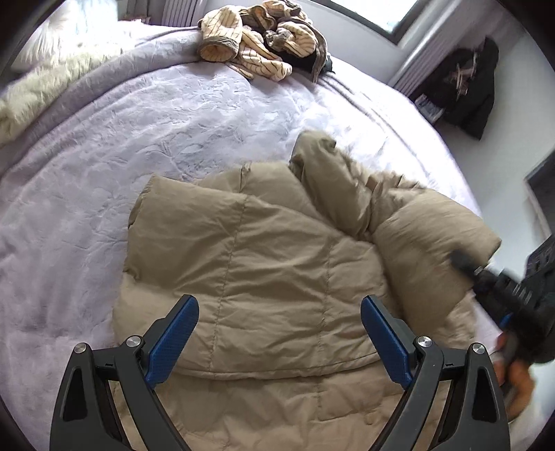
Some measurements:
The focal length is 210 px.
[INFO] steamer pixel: Not in this picture
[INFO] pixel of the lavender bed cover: [139, 132]
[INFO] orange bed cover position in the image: Can't see any orange bed cover
